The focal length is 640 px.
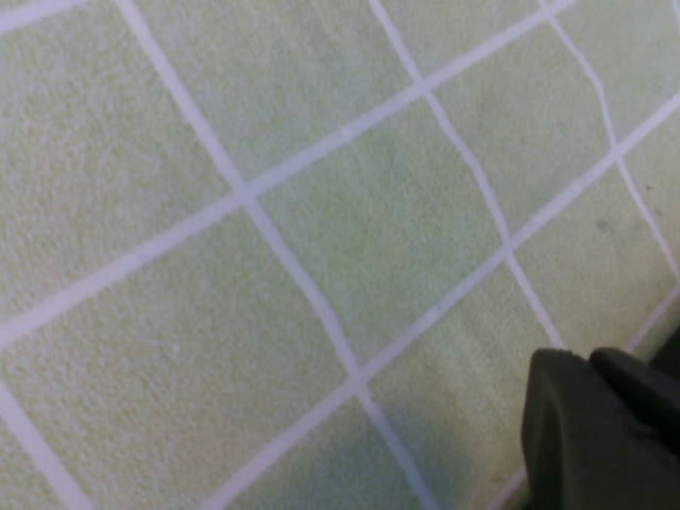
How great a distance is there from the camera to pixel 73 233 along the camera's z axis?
96 millimetres

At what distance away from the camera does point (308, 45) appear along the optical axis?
12.1 centimetres

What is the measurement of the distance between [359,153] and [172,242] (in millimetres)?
41

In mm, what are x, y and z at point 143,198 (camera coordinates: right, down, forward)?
(-30, -10, 102)

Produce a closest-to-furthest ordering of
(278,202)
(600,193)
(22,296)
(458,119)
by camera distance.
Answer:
(22,296)
(278,202)
(458,119)
(600,193)

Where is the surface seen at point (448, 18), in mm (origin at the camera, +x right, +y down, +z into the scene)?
(24, -53, 140)

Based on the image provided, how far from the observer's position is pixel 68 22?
10.1 centimetres

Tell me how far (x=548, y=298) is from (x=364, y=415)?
0.180ft

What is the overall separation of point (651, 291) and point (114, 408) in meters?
0.132

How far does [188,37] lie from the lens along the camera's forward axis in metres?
0.110

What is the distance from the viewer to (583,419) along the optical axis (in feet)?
0.284

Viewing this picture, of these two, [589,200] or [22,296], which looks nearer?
[22,296]

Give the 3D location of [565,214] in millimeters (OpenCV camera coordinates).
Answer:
(54, -12, 151)

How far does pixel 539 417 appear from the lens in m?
0.105

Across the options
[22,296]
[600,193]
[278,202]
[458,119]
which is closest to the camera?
[22,296]

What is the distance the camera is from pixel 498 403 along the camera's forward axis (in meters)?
0.134

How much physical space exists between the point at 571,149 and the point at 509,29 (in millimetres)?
32

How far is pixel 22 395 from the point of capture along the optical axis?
0.090 metres

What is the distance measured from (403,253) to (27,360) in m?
0.068

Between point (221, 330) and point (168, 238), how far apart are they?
17 mm

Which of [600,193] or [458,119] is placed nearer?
[458,119]

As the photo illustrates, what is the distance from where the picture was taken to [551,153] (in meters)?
0.150

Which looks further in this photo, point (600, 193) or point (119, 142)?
point (600, 193)
